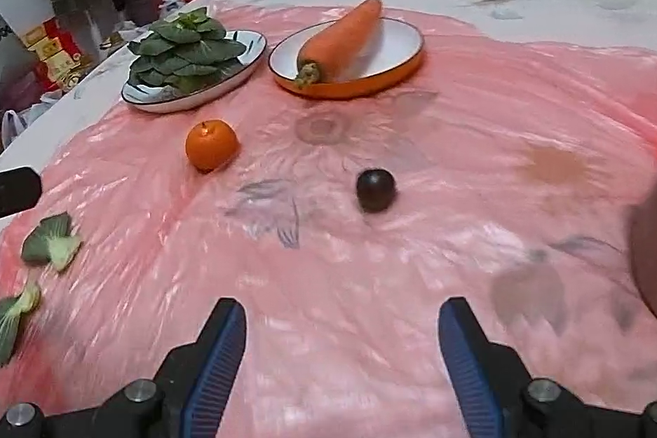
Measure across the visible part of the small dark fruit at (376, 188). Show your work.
Physical span ≈ 3.1 cm
Opposite edges: (376, 168), (376, 214)
Apparent span = 214 − 168 = 46 px
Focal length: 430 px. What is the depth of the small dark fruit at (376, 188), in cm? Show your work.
Depth = focal length × physical span / apparent span = 430 × 3.1 / 46 = 29.0 cm
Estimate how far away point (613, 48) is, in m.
0.395
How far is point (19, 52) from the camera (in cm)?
118.3
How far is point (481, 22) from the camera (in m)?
0.487
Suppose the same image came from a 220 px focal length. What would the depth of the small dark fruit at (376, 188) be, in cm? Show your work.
Depth = focal length × physical span / apparent span = 220 × 3.1 / 46 = 14.8 cm
